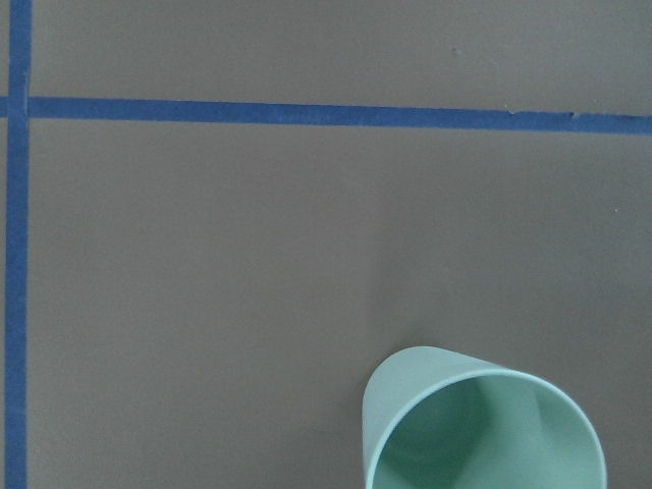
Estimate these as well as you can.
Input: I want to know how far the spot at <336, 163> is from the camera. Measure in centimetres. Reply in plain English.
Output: Depth: 22.3cm.
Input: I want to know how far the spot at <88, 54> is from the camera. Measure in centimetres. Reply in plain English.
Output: Depth: 21.6cm.
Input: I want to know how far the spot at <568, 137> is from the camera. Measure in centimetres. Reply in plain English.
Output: Depth: 23.0cm.
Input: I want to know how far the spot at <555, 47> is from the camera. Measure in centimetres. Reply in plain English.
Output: Depth: 22.9cm.
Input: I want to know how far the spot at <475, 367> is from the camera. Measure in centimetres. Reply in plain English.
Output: Depth: 17.8cm.
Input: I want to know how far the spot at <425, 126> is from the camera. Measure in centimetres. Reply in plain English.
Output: Depth: 22.6cm.
